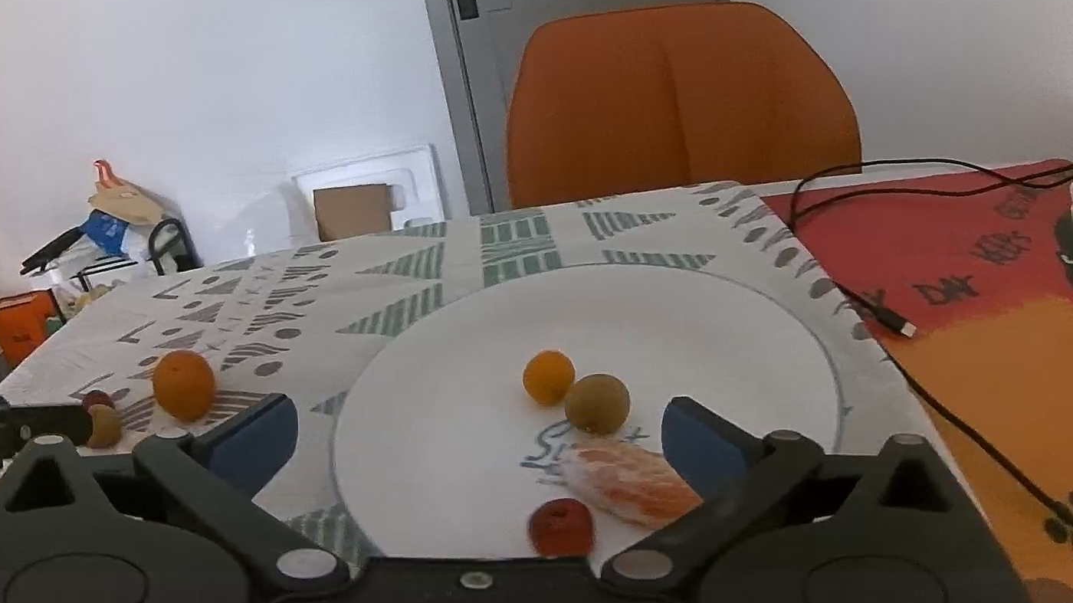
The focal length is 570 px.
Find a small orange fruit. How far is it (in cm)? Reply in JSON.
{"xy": [549, 375], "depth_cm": 25.9}
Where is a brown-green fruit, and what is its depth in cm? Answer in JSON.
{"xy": [596, 404], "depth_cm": 24.0}
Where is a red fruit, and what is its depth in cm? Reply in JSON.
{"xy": [560, 525], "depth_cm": 18.3}
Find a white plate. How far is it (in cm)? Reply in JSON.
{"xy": [729, 309], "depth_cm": 25.8}
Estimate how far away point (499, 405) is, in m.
0.270
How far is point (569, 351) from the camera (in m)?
0.288
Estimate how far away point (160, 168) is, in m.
1.783
